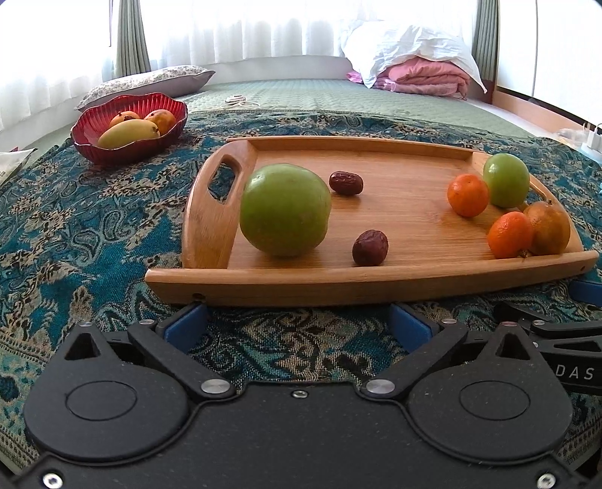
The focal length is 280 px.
1. Can I get the width of the dark wrinkled date near column 343, row 182 (inches)? Digits only.
0.8
2. what is distance between the pillow near column 174, row 80 and the green fruit near column 285, row 202
In inches, please. Digits only.
50.1
3. Quick check: width of the green fruit near column 285, row 202 (inches)? Digits only.
2.0
4. What would a ruler say the dark wrinkled date near column 343, row 182 is, lengthwise (inches)? Digits only.
1.2
